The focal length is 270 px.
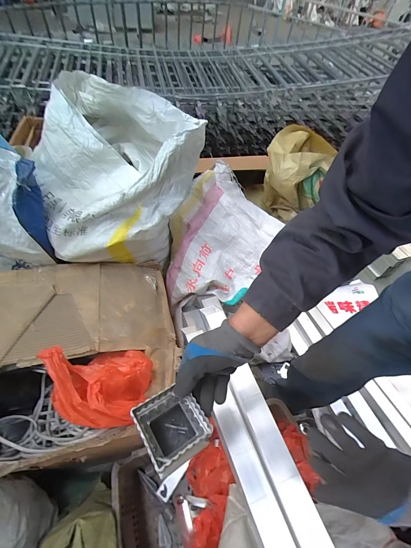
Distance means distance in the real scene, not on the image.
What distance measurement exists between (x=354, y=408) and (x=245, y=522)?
661 mm

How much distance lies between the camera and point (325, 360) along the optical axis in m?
0.62

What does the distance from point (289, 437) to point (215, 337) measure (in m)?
0.54

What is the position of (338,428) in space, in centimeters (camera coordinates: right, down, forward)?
(20.0, 23.2, 40.2)

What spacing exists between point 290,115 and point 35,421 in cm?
234.2

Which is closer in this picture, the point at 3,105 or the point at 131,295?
the point at 131,295

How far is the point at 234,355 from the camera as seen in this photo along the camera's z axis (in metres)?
0.37

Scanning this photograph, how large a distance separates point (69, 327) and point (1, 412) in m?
0.43

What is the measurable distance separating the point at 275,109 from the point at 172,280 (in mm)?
1743

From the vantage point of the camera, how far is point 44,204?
2.296 feet

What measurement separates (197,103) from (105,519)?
7.199 feet

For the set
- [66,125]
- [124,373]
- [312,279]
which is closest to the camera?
[312,279]

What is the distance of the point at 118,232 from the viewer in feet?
2.14

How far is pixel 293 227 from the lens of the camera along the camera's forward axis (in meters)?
0.40

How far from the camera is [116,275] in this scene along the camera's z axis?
74.9 cm

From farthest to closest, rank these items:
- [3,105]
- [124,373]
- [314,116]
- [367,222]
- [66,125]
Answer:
1. [314,116]
2. [3,105]
3. [66,125]
4. [124,373]
5. [367,222]

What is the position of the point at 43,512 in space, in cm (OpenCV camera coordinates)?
(-39.6, 58.3, 65.2)

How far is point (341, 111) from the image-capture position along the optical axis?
2100mm

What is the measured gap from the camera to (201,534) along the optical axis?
725 mm

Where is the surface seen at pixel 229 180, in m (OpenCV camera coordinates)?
(0.085, -0.339, 0.970)

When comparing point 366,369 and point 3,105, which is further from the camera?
point 3,105

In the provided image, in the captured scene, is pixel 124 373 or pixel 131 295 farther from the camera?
pixel 131 295

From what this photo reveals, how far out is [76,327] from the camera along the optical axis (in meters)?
0.65
